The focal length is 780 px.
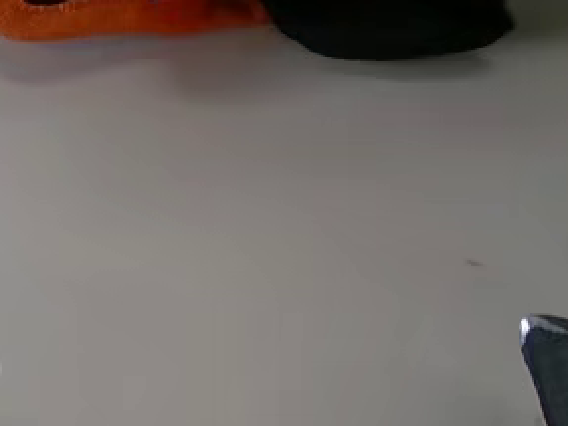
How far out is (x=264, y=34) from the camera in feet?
0.61

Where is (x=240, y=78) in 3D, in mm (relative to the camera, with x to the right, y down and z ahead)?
(-10, -30, 180)

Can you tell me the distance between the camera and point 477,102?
0.17 m

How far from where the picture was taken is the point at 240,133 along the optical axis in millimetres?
169

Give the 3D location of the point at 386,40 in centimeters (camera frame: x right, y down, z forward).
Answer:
(2.1, -3.6, 17.2)

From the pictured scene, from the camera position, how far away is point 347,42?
0.571 feet

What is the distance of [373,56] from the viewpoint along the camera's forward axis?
0.17 meters

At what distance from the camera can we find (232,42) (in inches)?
7.34

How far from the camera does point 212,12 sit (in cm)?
18.7

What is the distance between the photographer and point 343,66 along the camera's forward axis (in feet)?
0.59

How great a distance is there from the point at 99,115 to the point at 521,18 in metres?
0.10

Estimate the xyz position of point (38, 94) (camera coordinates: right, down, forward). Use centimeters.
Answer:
(-5.8, -2.8, 18.1)

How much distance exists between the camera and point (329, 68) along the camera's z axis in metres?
0.18
